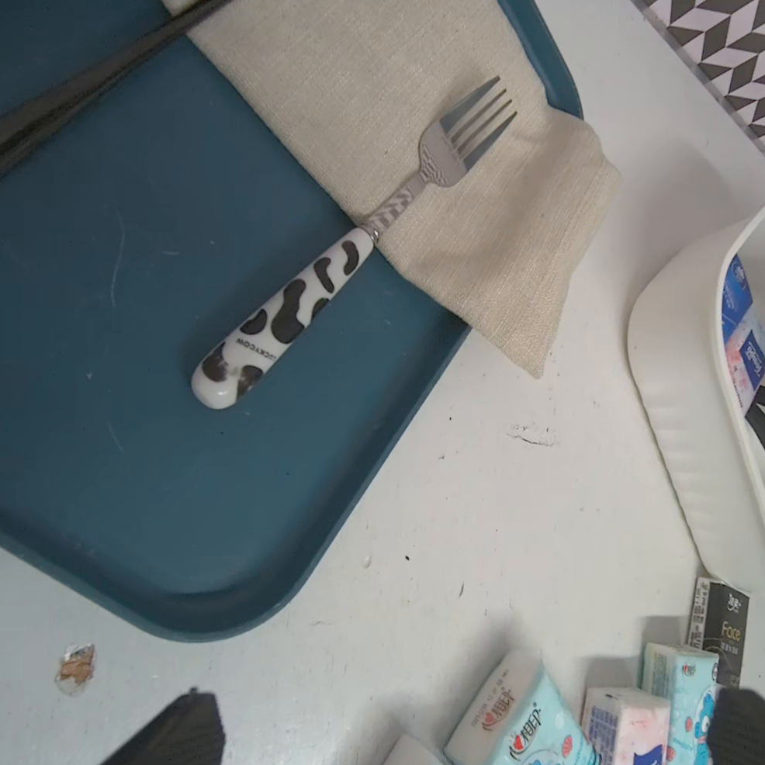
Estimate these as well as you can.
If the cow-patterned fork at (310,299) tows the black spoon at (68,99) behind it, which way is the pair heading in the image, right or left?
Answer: right
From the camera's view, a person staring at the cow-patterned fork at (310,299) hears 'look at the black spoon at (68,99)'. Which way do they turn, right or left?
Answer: left
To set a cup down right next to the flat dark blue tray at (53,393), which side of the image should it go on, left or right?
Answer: left
